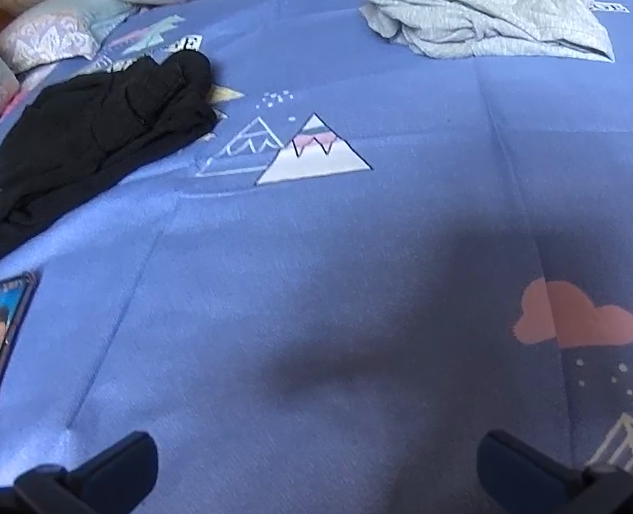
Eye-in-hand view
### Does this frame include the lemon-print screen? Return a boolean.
false

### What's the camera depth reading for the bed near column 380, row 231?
about 32.1 centimetres

